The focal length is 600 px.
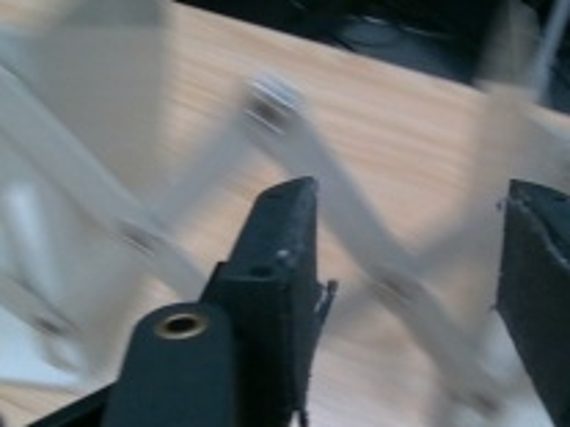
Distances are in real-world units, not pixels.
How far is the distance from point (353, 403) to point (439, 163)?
0.571 ft

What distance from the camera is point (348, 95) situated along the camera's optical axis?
0.416 m

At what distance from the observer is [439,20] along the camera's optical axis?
1.648 meters

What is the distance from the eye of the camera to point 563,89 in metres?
1.694

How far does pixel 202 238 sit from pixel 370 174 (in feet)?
0.351

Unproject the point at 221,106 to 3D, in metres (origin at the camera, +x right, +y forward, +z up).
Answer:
(-0.040, 0.399, 0.070)

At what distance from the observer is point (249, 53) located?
45.2 centimetres

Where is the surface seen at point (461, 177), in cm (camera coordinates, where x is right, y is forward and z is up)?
(10.7, 35.3, 2.2)

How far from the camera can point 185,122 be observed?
38.3cm

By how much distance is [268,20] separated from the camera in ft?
5.017

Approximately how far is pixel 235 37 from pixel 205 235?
8.53 inches

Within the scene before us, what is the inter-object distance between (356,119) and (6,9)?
0.939 feet

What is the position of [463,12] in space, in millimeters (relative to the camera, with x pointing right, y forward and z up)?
(483, 1558, 542)

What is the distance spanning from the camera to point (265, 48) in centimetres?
45.8

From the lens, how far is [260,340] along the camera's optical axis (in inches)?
2.98

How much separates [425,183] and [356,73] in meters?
0.127

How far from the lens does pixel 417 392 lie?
246mm

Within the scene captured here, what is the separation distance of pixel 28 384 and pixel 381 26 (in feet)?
5.696
